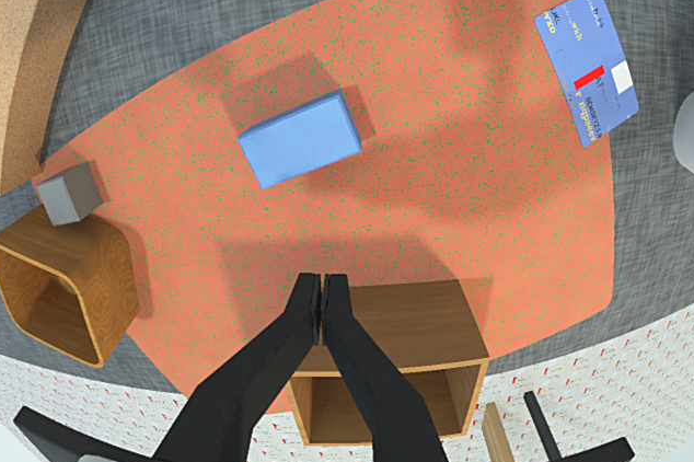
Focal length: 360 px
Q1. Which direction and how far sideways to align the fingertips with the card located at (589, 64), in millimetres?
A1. Right by 149 mm.

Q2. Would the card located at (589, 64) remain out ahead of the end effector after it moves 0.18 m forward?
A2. No.

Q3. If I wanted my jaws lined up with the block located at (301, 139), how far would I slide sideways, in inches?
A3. Left by 0.5 in.

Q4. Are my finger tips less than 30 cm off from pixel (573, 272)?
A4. Yes.

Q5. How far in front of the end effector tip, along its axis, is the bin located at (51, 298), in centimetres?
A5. About 7.3 cm.

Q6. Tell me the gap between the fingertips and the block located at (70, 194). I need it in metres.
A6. About 0.176 m.

